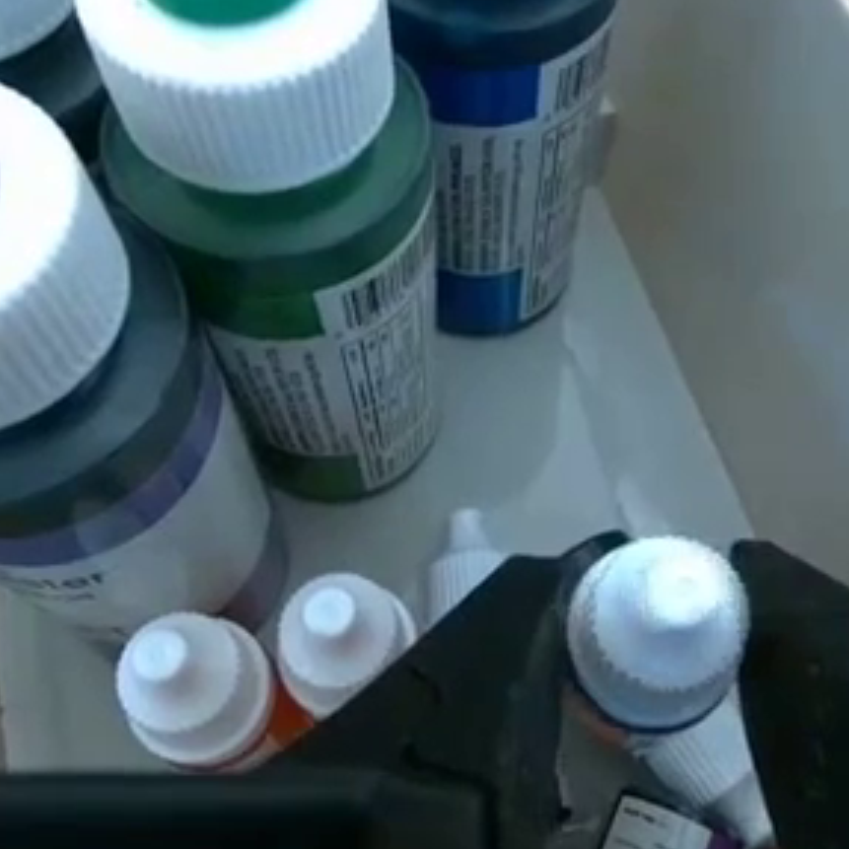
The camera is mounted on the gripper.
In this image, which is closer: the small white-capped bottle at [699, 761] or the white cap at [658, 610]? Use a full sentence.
Comparing the small white-capped bottle at [699, 761] with the white cap at [658, 610], the nearer to the camera is the white cap.
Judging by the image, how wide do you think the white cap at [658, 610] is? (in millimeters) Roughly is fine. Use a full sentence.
From the image, the width of the white cap at [658, 610] is estimated at 16mm.
